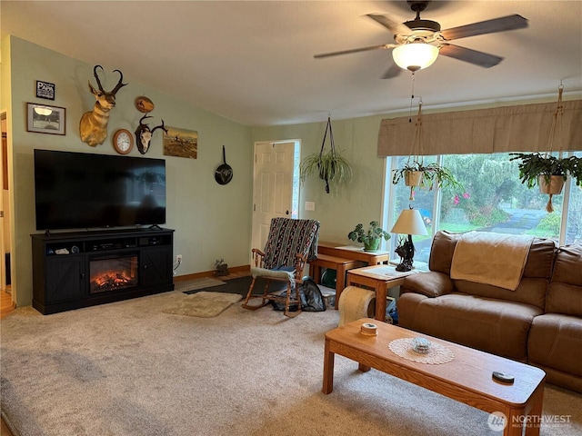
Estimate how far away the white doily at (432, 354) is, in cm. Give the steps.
Edge pixels: (388, 345), (454, 356)
Real size ≈ 39.1 cm
Apparent size = √((454 - 388)² + (356 - 345)²) = 67 px
Focal length ≈ 390 px
Depth = focal length × real size / apparent size = 390 × 39.1 / 67 = 227.6 cm
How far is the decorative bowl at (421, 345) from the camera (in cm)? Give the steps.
Edge pixels: (411, 344), (430, 344)
Real size ≈ 11.3 cm
Apparent size = 430 - 411 = 19 px
Depth = focal length × real size / apparent size = 390 × 11.3 / 19 = 231.9 cm
